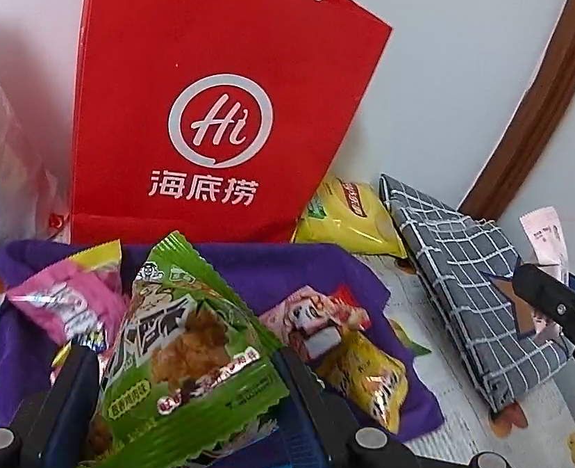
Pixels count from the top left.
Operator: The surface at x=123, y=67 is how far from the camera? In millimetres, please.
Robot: 265 mm
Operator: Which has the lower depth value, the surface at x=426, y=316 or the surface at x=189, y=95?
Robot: the surface at x=189, y=95
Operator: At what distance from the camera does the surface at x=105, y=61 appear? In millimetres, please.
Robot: 256 mm
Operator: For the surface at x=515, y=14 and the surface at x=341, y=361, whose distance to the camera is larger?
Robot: the surface at x=515, y=14
